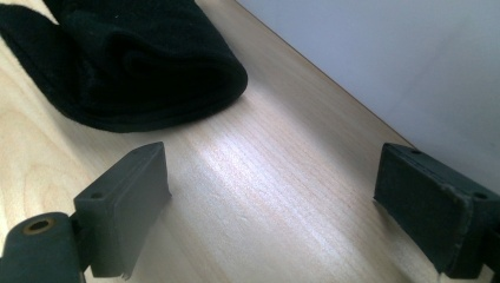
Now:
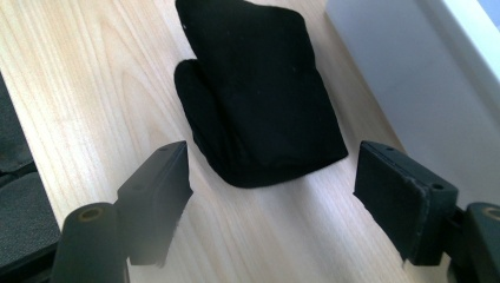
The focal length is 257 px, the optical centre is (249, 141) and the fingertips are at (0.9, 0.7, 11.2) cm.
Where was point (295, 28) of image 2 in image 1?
out of view
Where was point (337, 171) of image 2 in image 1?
[249, 109]
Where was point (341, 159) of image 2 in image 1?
[246, 91]
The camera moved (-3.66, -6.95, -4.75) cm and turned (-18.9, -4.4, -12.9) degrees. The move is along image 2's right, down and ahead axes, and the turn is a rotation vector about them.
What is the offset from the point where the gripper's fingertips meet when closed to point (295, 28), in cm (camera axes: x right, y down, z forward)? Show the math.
Match in image 1: out of view, so can't triangulate
Depth by eye ≈ 14.2 cm
Right of the camera = (x - centre x) × depth / focal length = (295 - 249) × 14.2 / 257 = 2.5 cm
Down from the camera = (y - centre y) × depth / focal length = (28 - 141) × 14.2 / 257 = -6.2 cm
Offset = (right, down, depth) - fingertips = (2.5, -6.2, 14.2) - (0.9, 0.7, 11.2) = (1.6, -6.9, 3.0) cm
Would the fingertips close on that exact spot? no
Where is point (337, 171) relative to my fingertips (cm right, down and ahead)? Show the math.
Match in image 1: (249, 109)
Lens distortion: small
Corrected for the turn = (249, 109) rotated by (18.9, 4.4, 12.9) degrees = (288, 19)
Disparity in y = 19 - 171 = -152 px
Pixels from centre = 19 - 141 = -122 px
Depth = (focal length × move down - pixels from centre × move ahead) / disparity = (257 × (-6.95) - (-122) × (-4.75)) / (-152) = (-1786.15 - 579.5) / (-152) = -2365.65 / (-152) = 15.6 cm
Right of the camera = (x - centre x) × depth / focal length = (337 - 249) × 15.6 / 257 = 5.3 cm
Down from the camera = (y - centre y) × depth / focal length = (171 - 141) × 15.6 / 257 = 1.8 cm
Offset = (right, down, depth) - fingertips = (5.3, 1.8, 15.6) - (0.9, 0.7, 11.2) = (4.4, 1.1, 4.4) cm
Would the fingertips close on that exact spot? no
